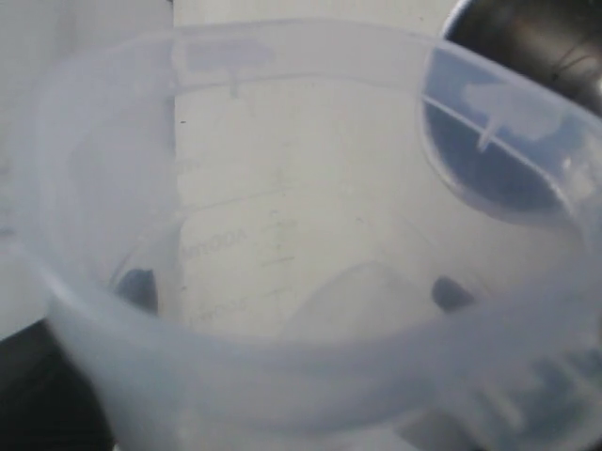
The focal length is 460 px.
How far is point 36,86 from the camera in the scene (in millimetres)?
412

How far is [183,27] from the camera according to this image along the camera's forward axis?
0.51 meters

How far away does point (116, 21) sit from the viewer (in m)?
0.49

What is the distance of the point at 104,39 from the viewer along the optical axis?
472mm

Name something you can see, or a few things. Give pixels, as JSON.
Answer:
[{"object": "jug", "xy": [282, 187]}, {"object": "cup", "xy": [537, 38]}]

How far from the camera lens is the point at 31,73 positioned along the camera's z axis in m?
0.41

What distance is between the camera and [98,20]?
0.48m
